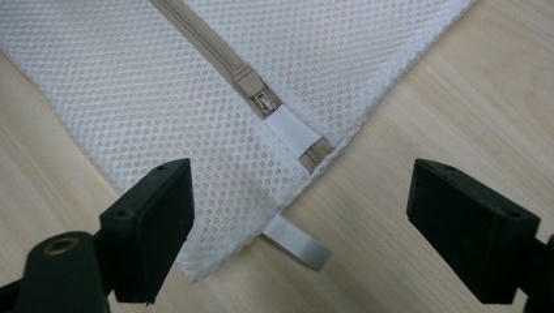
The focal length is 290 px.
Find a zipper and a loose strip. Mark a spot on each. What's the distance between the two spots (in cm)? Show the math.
Zipper: pixel (209, 44), depth ≈ 14.9 cm
Loose strip: pixel (297, 241), depth ≈ 12.9 cm
Gap in the image plane ≈ 10.7 cm
Depth gap = 14.9 - 12.9 = 2.0 cm
Straight-line distance = √(gap in the image plane² + depth gap²) = √(10.7² + 2.0²) = 10.9 cm
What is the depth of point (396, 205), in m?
0.130
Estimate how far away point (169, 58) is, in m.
0.149
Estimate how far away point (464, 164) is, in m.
0.132
